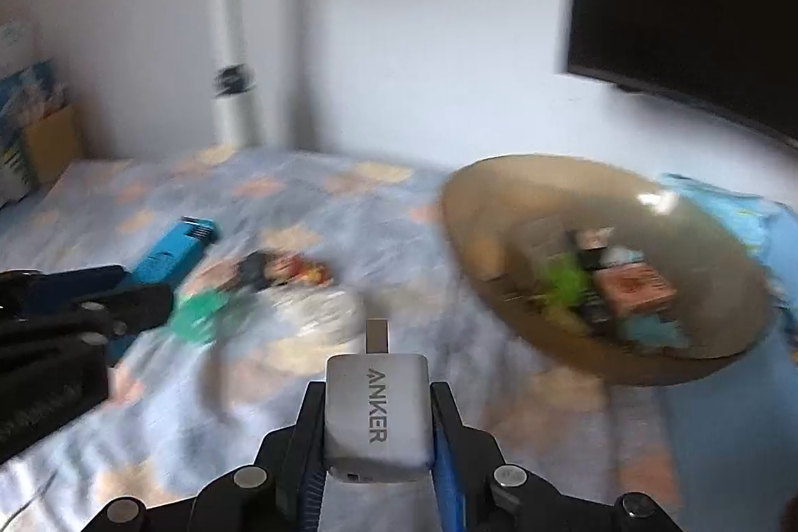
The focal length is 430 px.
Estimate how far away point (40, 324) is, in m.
0.081
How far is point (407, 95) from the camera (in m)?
0.453
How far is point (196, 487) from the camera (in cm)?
19.7
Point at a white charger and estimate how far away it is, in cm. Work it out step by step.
Location: (377, 419)
Endpoints: (324, 401), (430, 401)
Apparent size = 430 - 324 = 106 px
True size: about 2.6 cm
Distance from the camera = focal length * true size / apparent size = 430 * 2.6 / 106 = 10.5 cm
